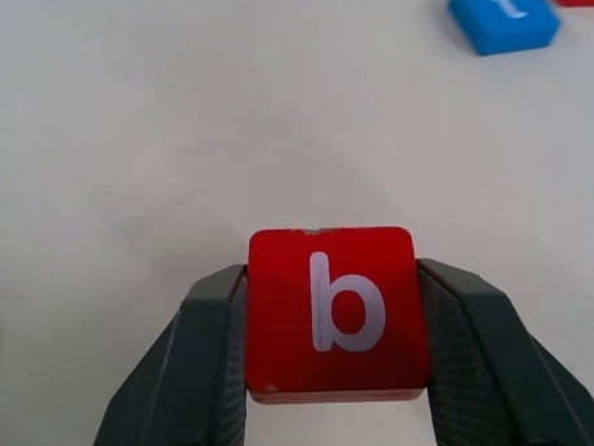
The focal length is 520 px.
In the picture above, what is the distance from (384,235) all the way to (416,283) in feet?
0.04

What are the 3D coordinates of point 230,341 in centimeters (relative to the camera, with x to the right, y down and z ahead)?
(-0.9, 1.7, 7.2)

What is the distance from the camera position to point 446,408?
80 millimetres

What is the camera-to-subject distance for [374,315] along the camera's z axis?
9.3cm

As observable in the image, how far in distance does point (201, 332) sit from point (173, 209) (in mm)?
88

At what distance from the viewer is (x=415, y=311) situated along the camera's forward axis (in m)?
0.09

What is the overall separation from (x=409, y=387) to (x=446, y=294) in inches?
0.71

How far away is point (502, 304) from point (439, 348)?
1.4 centimetres

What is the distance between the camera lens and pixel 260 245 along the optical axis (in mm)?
102

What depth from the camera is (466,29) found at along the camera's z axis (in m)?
0.20

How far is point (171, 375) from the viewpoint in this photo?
0.210 feet

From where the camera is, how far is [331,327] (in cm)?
9.2

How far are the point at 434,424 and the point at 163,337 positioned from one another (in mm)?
48

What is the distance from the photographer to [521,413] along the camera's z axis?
0.194 ft

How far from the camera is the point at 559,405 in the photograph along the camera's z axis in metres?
0.06

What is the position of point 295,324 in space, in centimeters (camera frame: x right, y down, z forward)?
(0.0, 1.8, 9.2)

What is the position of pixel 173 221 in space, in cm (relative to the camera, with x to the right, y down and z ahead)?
(-3.6, 0.0, 15.1)
